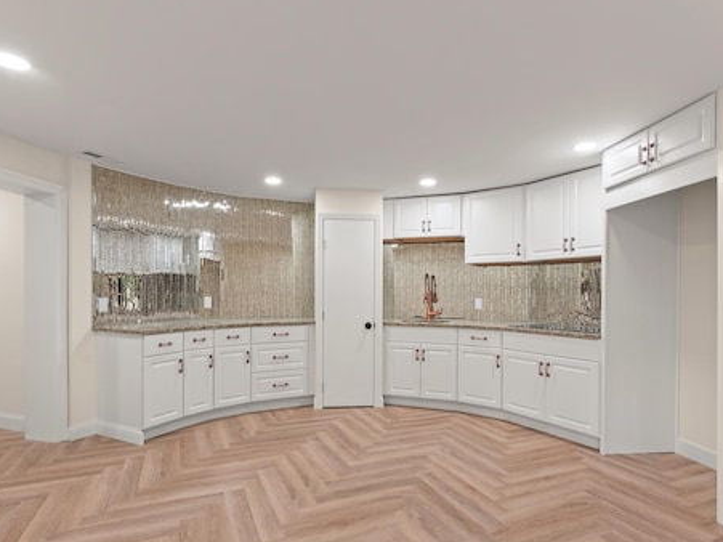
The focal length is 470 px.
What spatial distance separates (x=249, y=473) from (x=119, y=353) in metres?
1.62

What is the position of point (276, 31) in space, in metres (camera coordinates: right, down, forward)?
(-0.35, -0.98, 1.97)

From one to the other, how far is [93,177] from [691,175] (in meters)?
4.39

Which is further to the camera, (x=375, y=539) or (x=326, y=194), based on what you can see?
(x=326, y=194)

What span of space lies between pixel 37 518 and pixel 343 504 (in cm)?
164

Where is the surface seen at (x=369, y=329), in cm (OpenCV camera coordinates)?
(8, 62, 486)

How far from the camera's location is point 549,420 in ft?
12.8

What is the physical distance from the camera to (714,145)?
2.55 meters

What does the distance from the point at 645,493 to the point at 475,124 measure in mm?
2478

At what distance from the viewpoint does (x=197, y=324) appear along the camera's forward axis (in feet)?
14.2

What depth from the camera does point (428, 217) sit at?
16.8 ft

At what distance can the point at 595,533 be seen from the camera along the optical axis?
229cm

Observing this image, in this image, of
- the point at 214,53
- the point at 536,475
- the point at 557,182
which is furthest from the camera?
the point at 557,182

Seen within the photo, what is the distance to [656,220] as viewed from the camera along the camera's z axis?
3.57 meters

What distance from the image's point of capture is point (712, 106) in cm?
256

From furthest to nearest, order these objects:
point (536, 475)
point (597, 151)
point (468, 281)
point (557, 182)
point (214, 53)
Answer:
point (468, 281)
point (557, 182)
point (597, 151)
point (536, 475)
point (214, 53)

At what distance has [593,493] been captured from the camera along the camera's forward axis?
9.09 ft

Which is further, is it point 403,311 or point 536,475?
point 403,311

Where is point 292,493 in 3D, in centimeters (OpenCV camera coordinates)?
(-41, 133, 272)

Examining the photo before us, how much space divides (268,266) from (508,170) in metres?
2.82

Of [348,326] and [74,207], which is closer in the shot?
[74,207]

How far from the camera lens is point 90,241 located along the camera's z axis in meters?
3.96

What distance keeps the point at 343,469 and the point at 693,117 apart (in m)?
2.97
